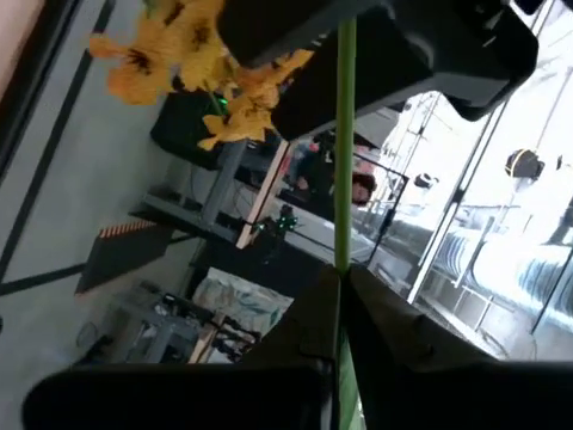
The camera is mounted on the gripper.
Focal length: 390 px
depth reading for the spot at pixel (564, 345): 7.5 ft
the spot at pixel (253, 96) to the spot at pixel (533, 308) straight line: 9.2 ft
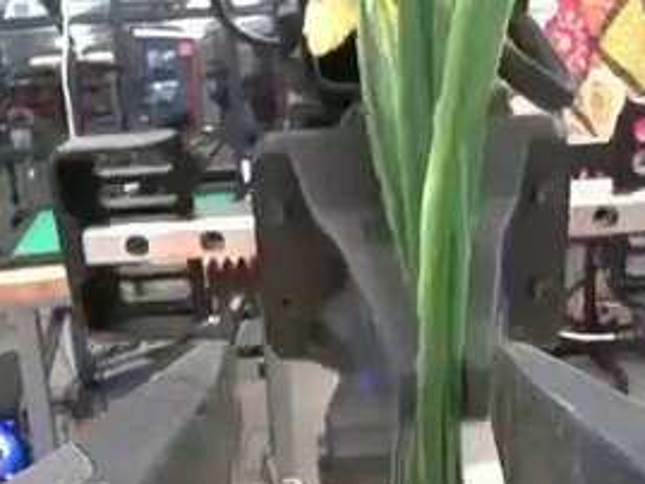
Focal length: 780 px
depth reading for the spot at pixel (190, 305): 0.7 ft
the spot at pixel (627, 1) to the spot at pixel (32, 147) straight line: 9.7 ft
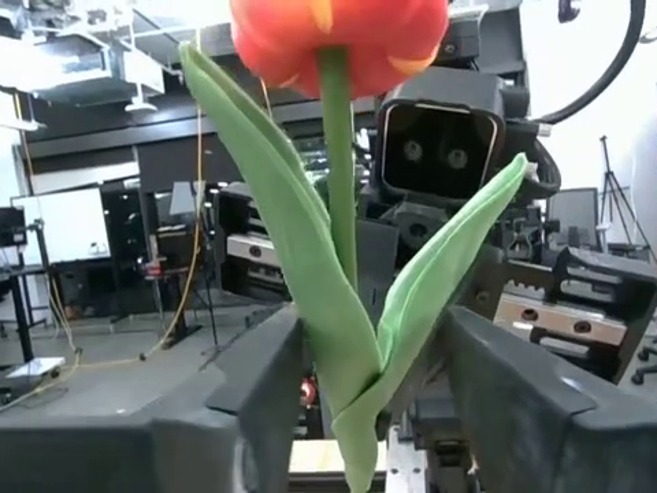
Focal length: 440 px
depth reading for the spot at pixel (597, 41): 13.1 ft
the spot at pixel (111, 51) to the spot at pixel (597, 41) straight line: 14.3 ft
